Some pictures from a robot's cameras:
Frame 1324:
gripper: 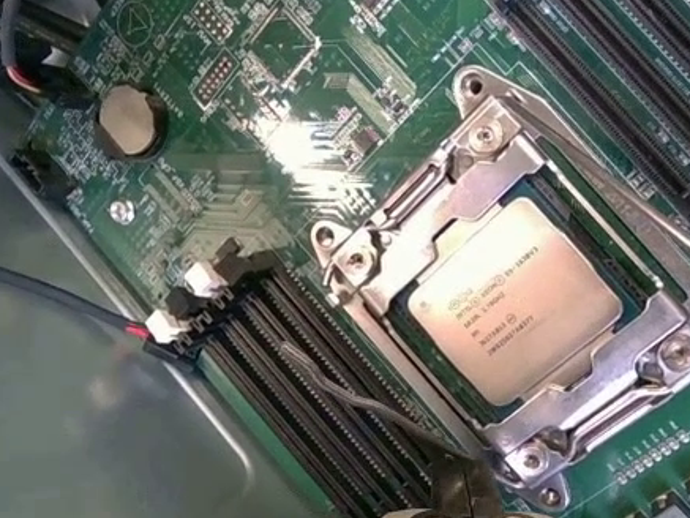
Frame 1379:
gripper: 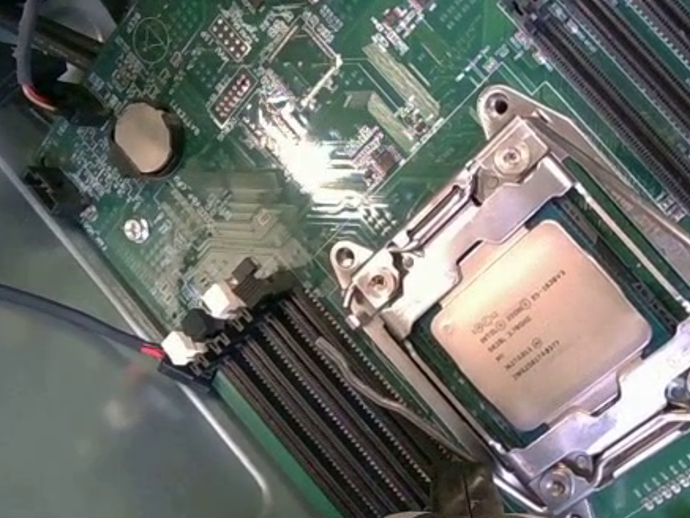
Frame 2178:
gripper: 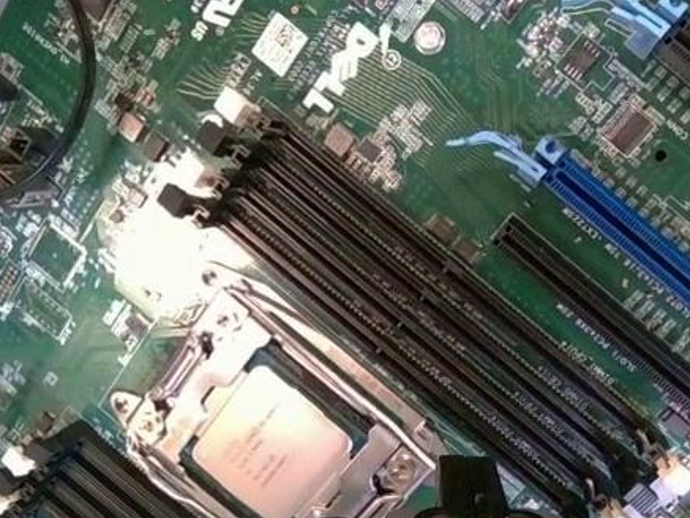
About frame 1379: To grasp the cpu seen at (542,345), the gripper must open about 4.3cm.
